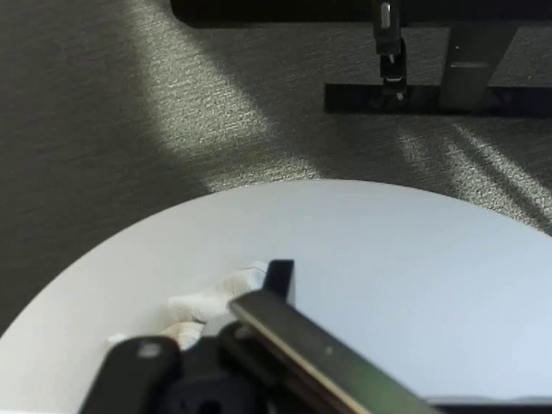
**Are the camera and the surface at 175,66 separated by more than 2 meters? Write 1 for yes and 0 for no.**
0

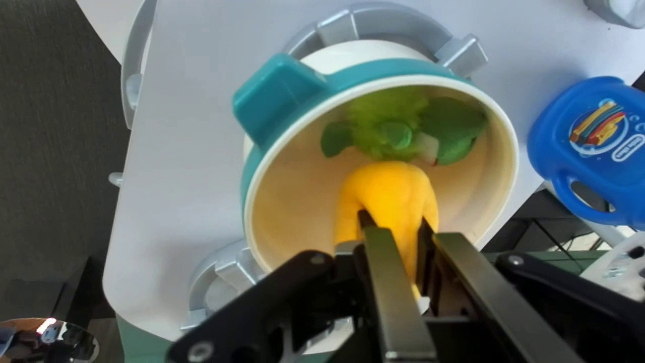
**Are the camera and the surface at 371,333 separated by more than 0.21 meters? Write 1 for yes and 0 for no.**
0

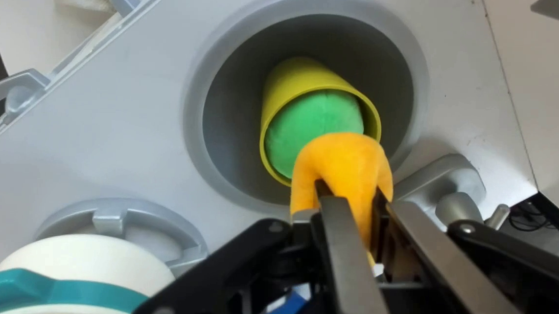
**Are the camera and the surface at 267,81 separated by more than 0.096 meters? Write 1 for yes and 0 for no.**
1

